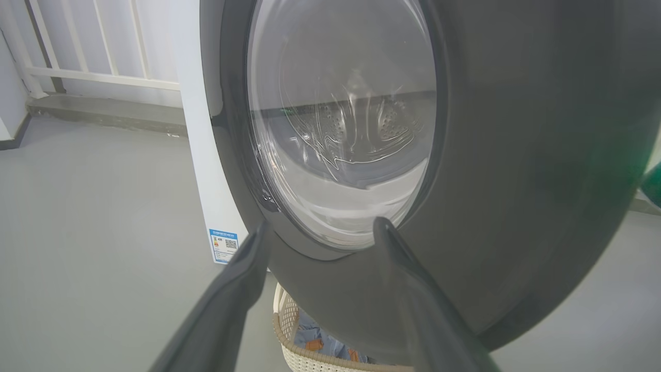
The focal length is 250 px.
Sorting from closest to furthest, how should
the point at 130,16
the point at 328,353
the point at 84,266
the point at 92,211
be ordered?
the point at 328,353, the point at 84,266, the point at 92,211, the point at 130,16

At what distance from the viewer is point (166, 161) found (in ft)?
3.604

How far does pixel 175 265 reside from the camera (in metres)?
0.652

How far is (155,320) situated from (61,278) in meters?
0.286

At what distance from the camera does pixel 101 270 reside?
1.991ft

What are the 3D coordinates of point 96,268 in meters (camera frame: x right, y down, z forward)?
(-0.585, 0.166, 0.610)

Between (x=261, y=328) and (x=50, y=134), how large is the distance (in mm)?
1536

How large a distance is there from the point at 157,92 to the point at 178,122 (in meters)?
0.192

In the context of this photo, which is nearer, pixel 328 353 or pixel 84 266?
pixel 328 353

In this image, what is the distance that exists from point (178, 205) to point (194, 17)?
0.661 meters

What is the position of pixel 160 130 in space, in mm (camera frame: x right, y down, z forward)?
(-906, -380, 1319)

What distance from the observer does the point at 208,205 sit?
545mm

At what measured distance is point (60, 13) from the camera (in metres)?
1.012

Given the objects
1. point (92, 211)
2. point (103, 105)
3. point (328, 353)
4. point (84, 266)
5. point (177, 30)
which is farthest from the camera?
point (103, 105)

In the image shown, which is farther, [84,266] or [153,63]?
[153,63]

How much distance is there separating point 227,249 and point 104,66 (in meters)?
1.230

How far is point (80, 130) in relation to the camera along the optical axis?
1.252 meters

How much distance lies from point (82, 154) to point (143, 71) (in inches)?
18.27

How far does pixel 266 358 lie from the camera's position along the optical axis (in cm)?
49.6

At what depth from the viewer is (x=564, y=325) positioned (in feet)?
2.085

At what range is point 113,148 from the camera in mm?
1156

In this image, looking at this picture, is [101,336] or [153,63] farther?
[153,63]

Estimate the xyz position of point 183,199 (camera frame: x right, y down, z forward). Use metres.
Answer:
(-0.522, -0.010, 0.890)
